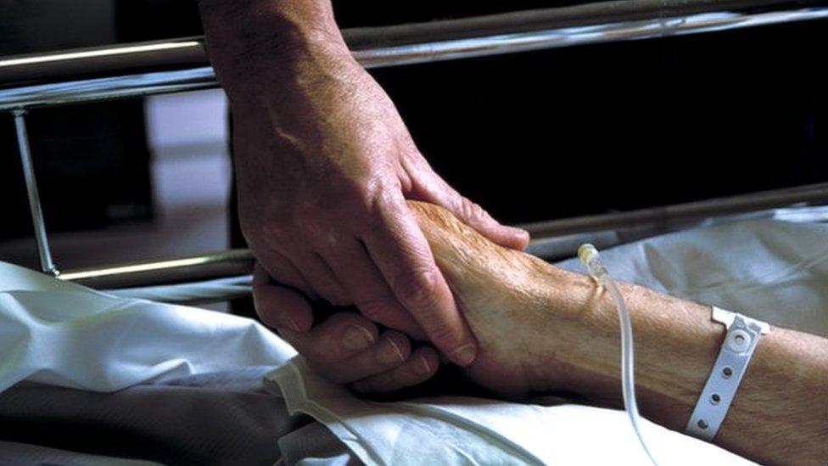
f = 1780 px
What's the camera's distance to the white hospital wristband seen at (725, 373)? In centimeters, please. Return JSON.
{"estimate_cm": 96.8}
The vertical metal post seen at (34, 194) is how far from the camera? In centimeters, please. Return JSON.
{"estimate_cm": 103.1}
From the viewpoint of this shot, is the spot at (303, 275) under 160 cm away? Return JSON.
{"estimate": true}
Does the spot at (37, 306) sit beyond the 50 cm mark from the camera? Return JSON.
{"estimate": true}
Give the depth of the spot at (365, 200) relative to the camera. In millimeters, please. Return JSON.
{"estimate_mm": 948}
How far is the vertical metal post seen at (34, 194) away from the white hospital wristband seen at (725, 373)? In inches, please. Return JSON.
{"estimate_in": 16.0}
